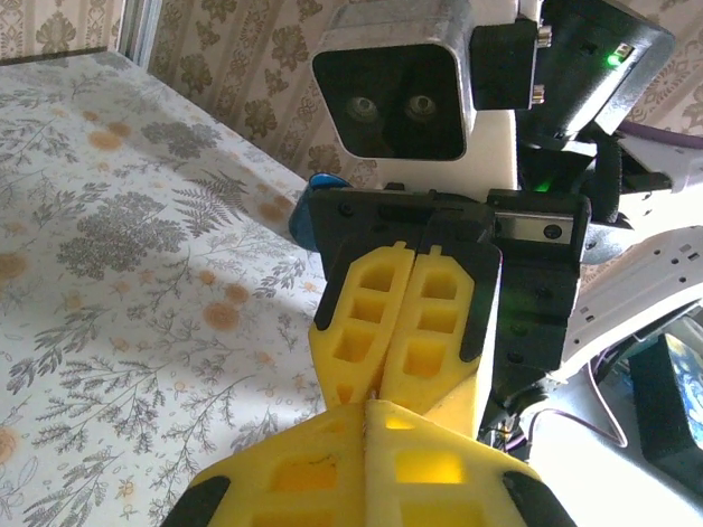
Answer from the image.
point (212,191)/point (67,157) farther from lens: point (212,191)
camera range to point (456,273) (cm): 13
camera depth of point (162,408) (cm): 39
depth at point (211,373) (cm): 44
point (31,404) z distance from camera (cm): 34
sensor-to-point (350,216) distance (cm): 17
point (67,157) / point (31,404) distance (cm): 32
